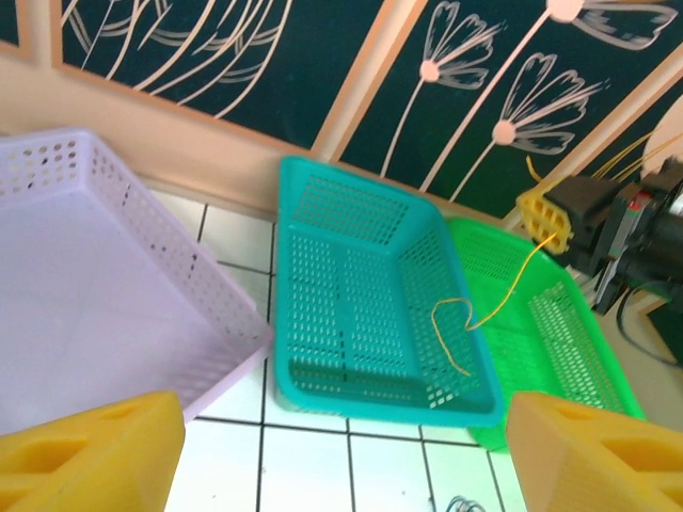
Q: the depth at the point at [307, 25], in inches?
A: 18.3 in.
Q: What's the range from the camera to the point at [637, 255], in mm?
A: 281 mm.
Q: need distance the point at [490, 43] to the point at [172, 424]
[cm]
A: 53.7 cm.
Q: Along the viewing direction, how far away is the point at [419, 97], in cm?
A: 53.8 cm.
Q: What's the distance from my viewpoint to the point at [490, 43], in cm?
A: 49.1 cm.
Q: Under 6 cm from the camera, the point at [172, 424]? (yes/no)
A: No.
